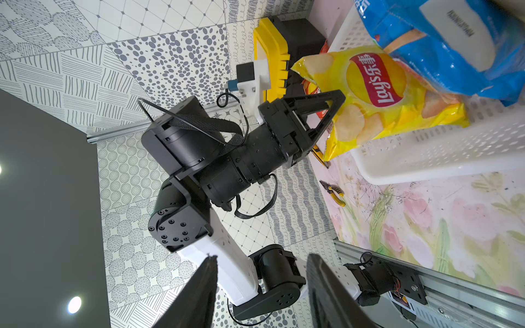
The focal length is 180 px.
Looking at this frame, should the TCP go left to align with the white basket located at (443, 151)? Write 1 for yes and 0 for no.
0
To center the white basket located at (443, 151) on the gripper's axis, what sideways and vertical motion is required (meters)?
right: 0.27 meters / down: 0.02 meters
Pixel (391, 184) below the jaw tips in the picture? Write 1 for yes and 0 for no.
0
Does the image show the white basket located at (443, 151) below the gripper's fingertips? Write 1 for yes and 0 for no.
0
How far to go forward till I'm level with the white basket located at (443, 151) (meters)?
0.19 meters
